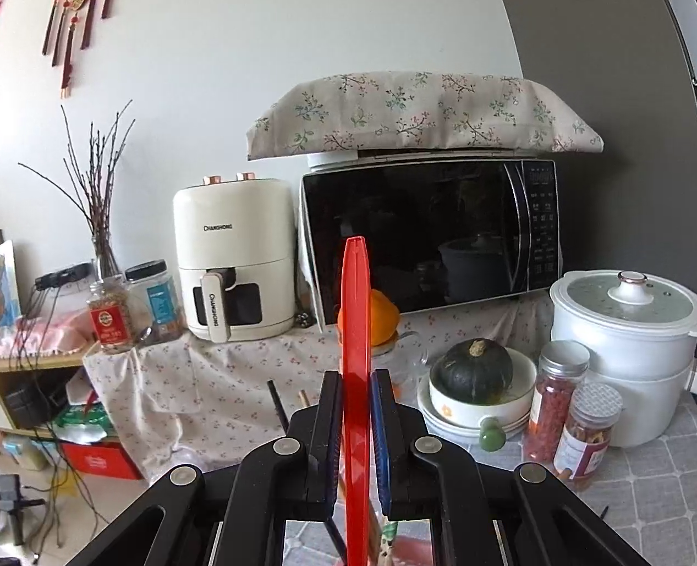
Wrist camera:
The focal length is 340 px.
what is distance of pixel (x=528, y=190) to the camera Approximately 51 cm.
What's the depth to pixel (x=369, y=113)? About 45 cm from the camera.
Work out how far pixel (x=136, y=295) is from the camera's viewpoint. It's 57 cm away.
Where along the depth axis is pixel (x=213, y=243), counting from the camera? Maybe 55 cm.
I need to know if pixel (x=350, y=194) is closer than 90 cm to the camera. Yep
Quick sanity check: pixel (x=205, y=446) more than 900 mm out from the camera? Nope
